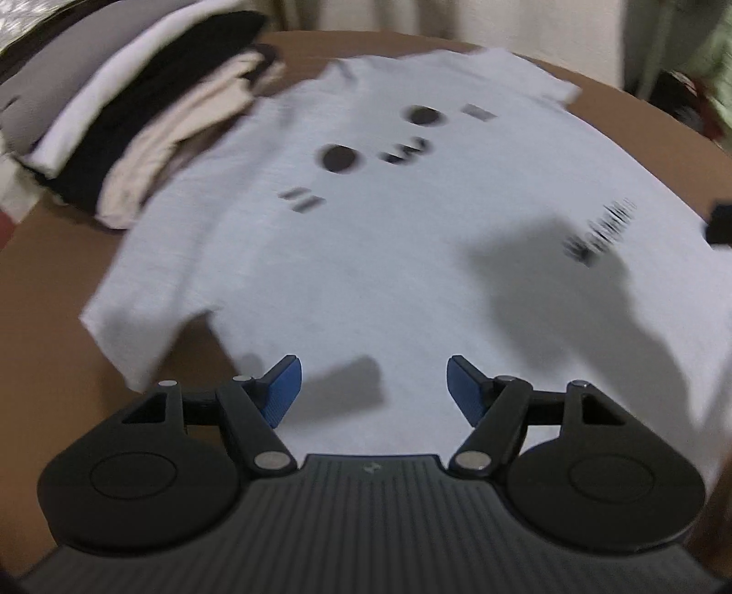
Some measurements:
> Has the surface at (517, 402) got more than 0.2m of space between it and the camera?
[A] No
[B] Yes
A
